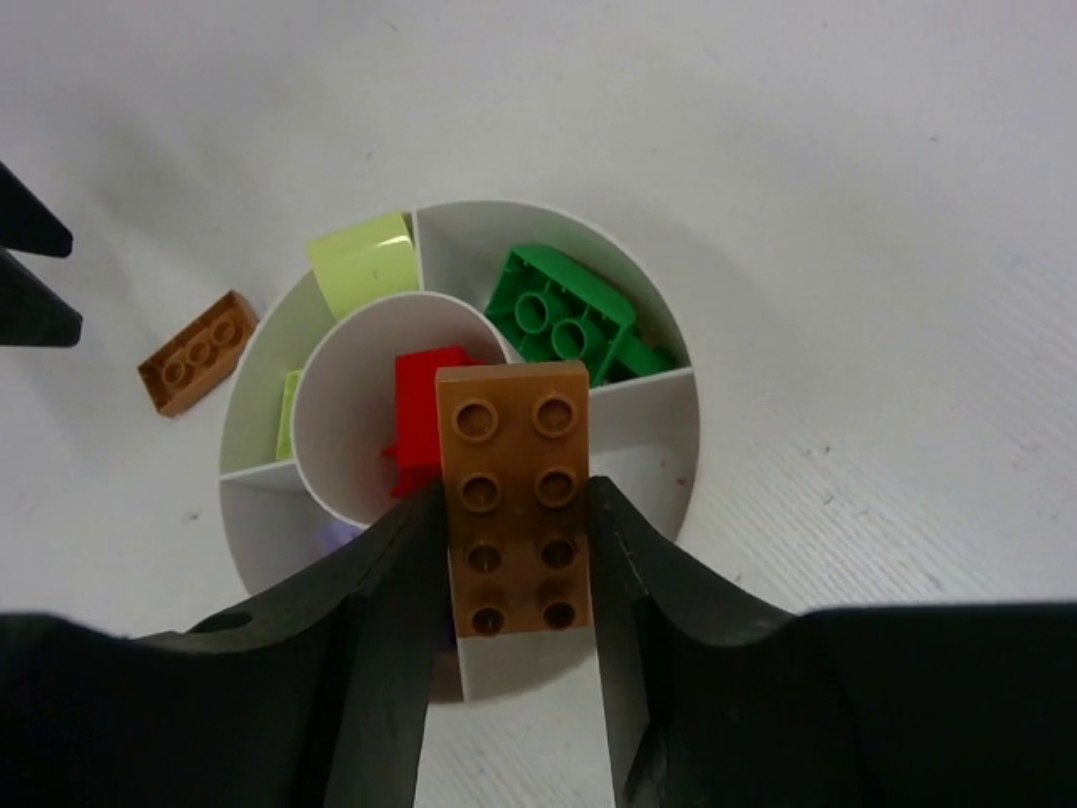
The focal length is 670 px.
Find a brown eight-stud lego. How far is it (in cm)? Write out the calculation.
Position in the image: (514, 497)
Edges: (511, 366), (522, 632)
Size in pixels = √((522 - 511)² + (632 - 366)²) = 266 px
Real size ≈ 6.2 cm
Depth = focal length × real size / size in pixels = 670 × 6.2 / 266 = 15.6 cm
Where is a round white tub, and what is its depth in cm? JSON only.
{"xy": [504, 209], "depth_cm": 20.6}
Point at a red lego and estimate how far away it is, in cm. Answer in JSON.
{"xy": [419, 404], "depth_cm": 17.7}
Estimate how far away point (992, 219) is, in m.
0.26
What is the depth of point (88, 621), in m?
0.31
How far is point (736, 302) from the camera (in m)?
0.27
